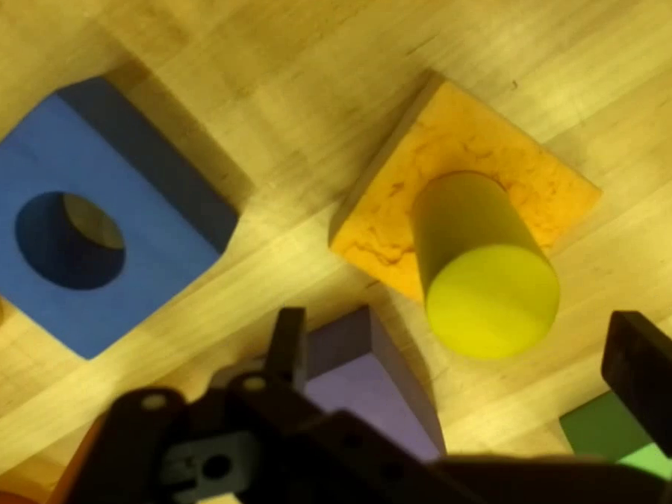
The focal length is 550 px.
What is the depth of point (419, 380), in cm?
26.5
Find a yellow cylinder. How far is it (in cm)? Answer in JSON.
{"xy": [492, 302], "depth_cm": 15.0}
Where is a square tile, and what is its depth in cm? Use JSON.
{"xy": [468, 135], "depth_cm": 18.9}
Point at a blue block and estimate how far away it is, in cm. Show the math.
Location: (157, 247)
Endpoints: (10, 301), (167, 140)
Apparent span = √((167 − 10)² + (301 − 140)²) = 225 px
Physical span ≈ 8.2 cm
Distance = focal length × physical span / apparent span = 550 × 8.2 / 225 = 20.0 cm
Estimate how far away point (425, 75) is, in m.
0.20
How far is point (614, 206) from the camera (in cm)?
22.4
